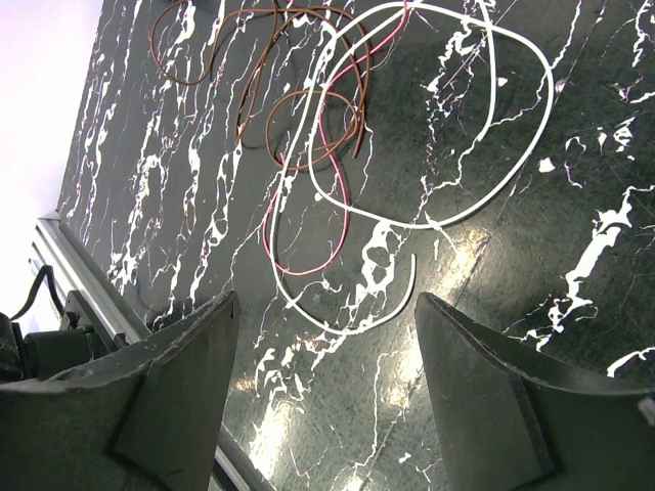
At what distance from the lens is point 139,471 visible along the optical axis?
0.236ft

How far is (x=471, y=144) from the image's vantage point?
0.668 feet

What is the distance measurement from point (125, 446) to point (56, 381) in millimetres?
18

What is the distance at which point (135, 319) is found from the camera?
0.419 m

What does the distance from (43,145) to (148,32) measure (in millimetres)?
298

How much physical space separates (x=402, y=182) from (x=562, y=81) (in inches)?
3.49

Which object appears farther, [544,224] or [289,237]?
[289,237]

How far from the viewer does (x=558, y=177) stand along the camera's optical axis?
0.584ft

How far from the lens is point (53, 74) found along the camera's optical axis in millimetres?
570

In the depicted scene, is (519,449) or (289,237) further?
(289,237)

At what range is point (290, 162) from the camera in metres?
0.285

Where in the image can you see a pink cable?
[346,213]

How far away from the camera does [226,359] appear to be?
13.0cm

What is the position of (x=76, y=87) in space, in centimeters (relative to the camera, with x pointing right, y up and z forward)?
(-36.3, 23.1, 56.4)

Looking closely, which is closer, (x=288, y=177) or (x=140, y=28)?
(x=288, y=177)

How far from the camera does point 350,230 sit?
24.9cm

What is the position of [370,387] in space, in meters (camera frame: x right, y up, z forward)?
(0.023, -0.080, 0.233)

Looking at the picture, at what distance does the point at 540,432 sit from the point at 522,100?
0.172 metres
